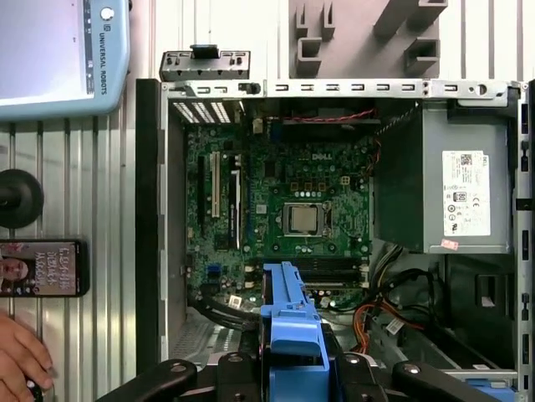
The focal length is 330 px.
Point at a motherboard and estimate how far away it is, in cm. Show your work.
Pixel: (272, 198)
Opposite edges: (187, 217), (369, 217)
Apparent span = 369 - 187 = 182 px
Physical span: about 24.1 cm
Distance = focal length * physical span / apparent span = 330 * 24.1 / 182 = 43.7 cm
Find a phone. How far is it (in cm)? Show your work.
Pixel: (38, 267)
Opposite edges: (44, 239), (44, 296)
Apparent span = 296 - 239 = 57 px
Physical span: about 7.8 cm
Distance = focal length * physical span / apparent span = 330 * 7.8 / 57 = 45.2 cm
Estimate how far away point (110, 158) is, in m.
0.46
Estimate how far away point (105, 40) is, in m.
0.42
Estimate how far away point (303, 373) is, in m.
0.11
